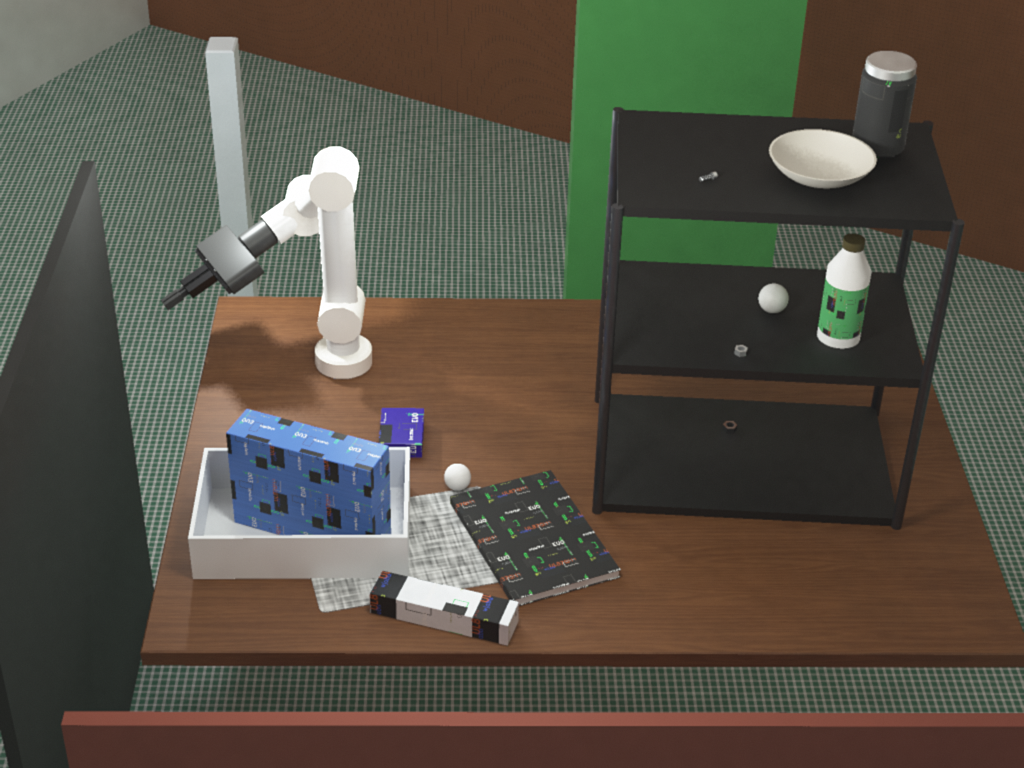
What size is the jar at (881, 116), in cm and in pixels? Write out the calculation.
Physical size ≈ 13.8 cm
Endpoints: (875, 154), (893, 51)
Size in pixels = √((893 − 875)² + (154 − 51)²) = 105 px
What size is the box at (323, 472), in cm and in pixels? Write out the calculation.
Physical size ≈ 23.4 cm
Endpoints: (230, 472), (389, 472)
Size in pixels = 389 − 230 = 159 px
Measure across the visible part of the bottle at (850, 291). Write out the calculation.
Physical size ≈ 6.0 cm
Endpoints: (824, 287), (867, 294)
Size in pixels = √((867 − 824)² + (294 − 287)²) = 44 px
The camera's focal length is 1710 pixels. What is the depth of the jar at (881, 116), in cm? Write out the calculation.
Distance from the camera = focal length × physical size / size in pixels = 1710 × 13.8 / 105 = 224.7 cm
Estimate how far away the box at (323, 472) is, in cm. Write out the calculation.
Distance from the camera = focal length × physical size / size in pixels = 1710 × 23.4 / 159 = 251.7 cm
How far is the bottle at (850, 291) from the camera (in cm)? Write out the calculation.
Distance from the camera = focal length × physical size / size in pixels = 1710 × 6.0 / 44 = 233.2 cm
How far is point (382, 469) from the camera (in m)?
2.358
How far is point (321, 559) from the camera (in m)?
2.368
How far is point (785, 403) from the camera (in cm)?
272.1
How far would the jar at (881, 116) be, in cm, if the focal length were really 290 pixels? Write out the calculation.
Distance from the camera = focal length × physical size / size in pixels = 290 × 13.8 / 105 = 38.1 cm
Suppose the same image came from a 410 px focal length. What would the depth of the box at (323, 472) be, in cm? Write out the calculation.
Distance from the camera = focal length × physical size / size in pixels = 410 × 23.4 / 159 = 60.3 cm
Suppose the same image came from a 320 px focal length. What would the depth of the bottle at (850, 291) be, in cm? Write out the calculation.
Distance from the camera = focal length × physical size / size in pixels = 320 × 6.0 / 44 = 43.6 cm
